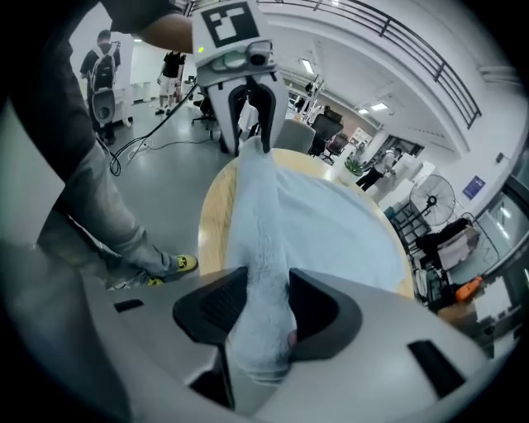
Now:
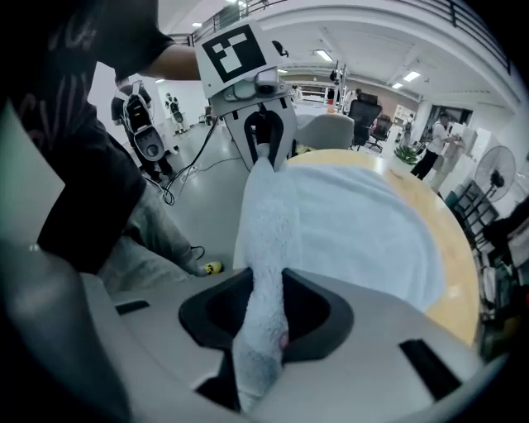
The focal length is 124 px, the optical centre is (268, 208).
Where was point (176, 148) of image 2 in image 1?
[130, 119]
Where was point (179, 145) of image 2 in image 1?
[134, 117]
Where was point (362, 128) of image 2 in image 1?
[320, 140]
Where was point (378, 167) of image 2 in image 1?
[329, 173]
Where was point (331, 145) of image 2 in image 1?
[290, 149]
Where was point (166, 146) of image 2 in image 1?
[120, 115]
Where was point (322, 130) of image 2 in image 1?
[286, 133]
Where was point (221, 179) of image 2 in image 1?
[173, 162]
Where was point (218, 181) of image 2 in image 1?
[170, 163]
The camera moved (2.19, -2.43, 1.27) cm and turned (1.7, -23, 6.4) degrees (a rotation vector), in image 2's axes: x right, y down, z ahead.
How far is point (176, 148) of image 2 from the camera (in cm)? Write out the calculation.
In image 1: (130, 119)
Lens distortion: too large to triangulate
Depth by eye ≈ 258.2 cm
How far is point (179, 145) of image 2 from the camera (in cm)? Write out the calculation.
In image 1: (134, 117)
Lens distortion: too large to triangulate
Depth by eye ≈ 282.1 cm
